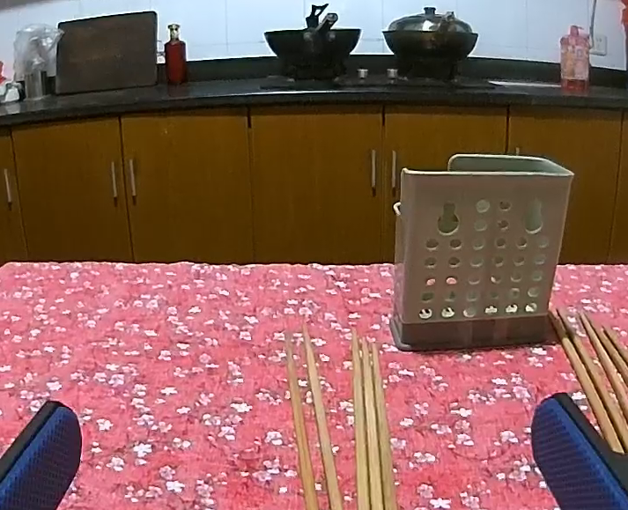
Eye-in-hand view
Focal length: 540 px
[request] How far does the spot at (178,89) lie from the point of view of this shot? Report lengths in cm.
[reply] About 170 centimeters
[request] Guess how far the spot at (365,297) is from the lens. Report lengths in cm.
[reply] About 51 centimeters
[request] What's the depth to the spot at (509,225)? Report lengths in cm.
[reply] About 39 centimeters
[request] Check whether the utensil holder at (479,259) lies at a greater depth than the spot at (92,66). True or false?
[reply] False
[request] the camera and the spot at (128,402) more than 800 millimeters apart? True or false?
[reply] False
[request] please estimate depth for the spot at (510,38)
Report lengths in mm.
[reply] About 1942 millimeters
